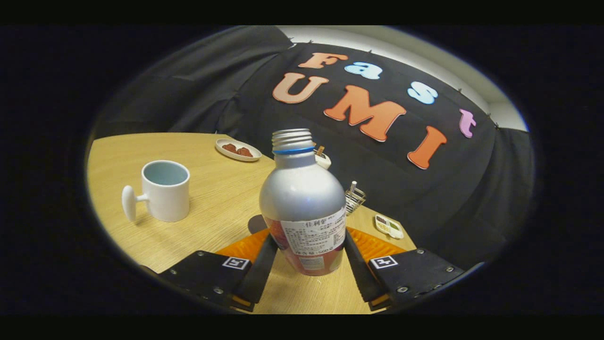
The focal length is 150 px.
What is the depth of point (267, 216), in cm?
10.2
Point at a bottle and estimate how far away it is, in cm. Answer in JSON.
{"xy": [303, 199], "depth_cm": 9.2}
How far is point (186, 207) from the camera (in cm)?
20.0
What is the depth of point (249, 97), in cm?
79.2
